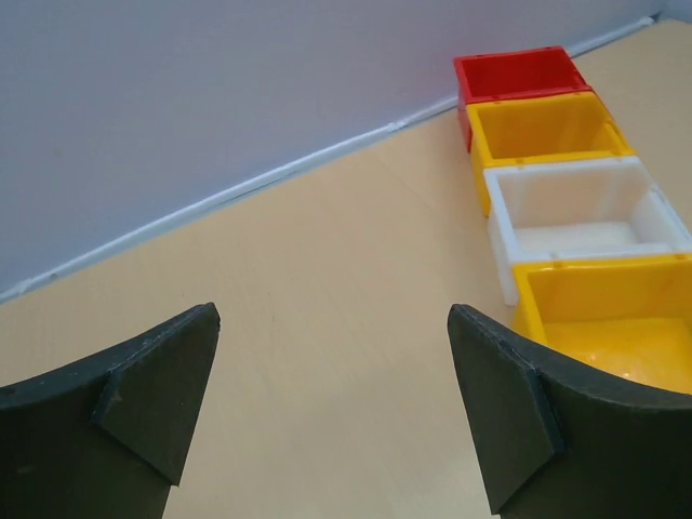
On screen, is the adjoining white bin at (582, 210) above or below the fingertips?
above
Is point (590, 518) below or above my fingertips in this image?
below
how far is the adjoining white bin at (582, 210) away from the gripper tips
0.378 m
